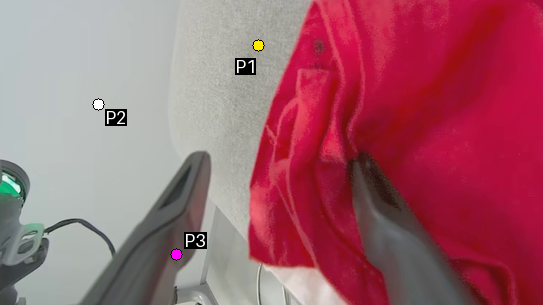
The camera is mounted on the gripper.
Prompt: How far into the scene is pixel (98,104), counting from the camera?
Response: Close to 66.8cm.

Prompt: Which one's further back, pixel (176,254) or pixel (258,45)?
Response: That's pixel (258,45).

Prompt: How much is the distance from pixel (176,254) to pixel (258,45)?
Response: My estimate is 21.0cm.

